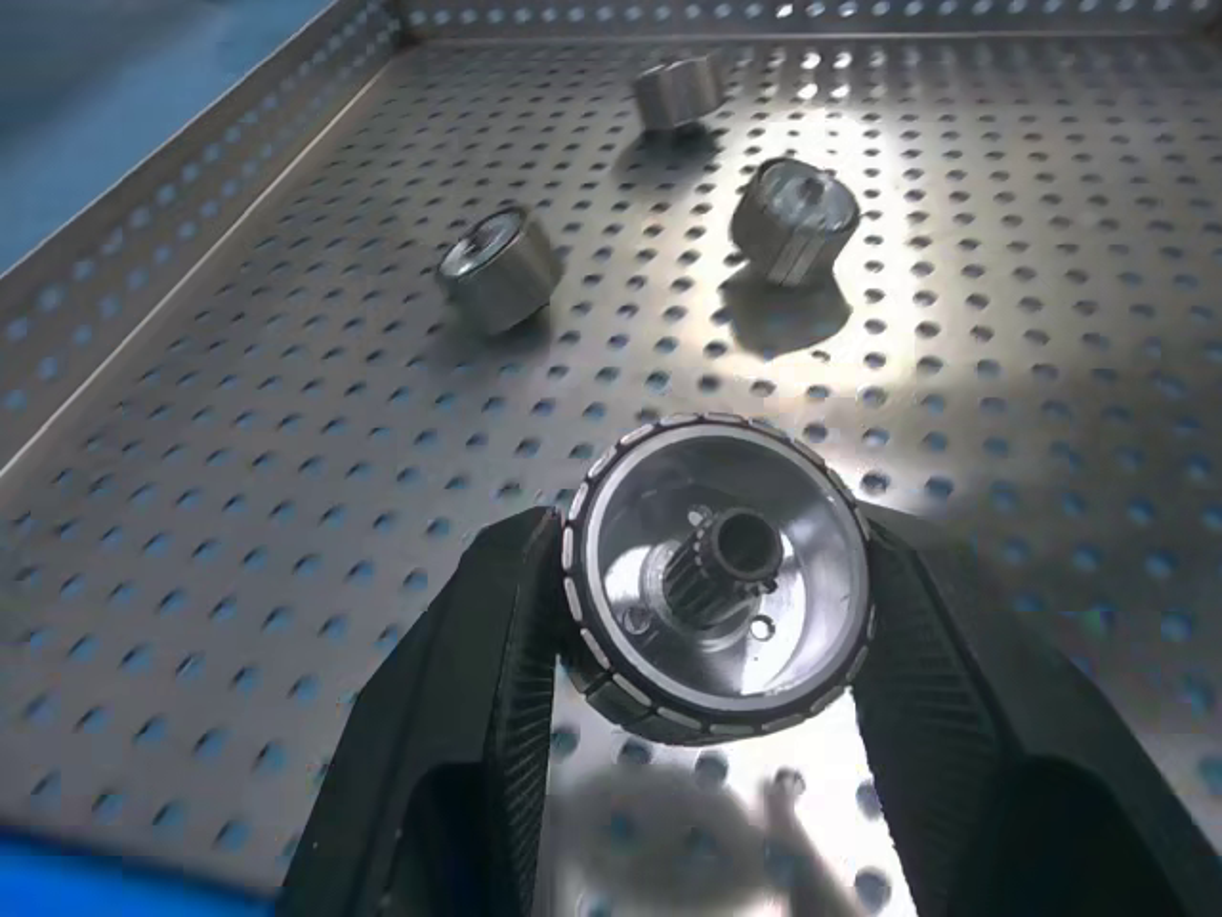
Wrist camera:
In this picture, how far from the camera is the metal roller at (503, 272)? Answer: 22.6 centimetres
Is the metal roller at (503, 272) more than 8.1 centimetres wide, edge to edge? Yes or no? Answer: No
